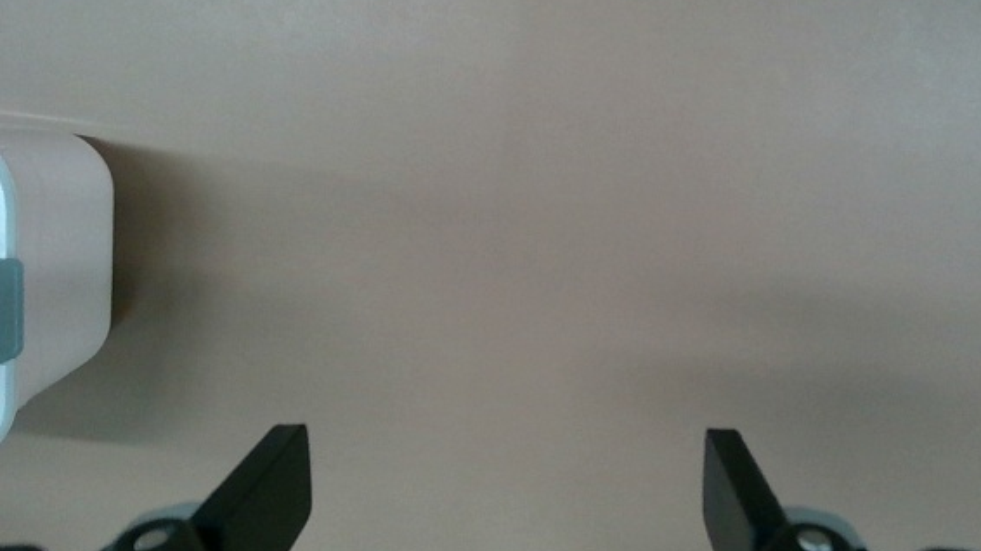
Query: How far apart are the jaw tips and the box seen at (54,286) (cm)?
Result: It's 44.5 centimeters.
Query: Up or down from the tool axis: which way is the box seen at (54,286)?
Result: Move down.
